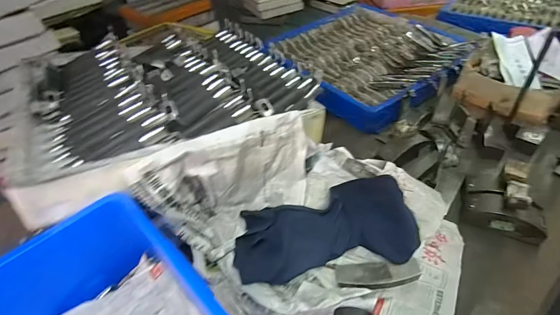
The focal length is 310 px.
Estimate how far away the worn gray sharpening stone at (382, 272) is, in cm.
54.3
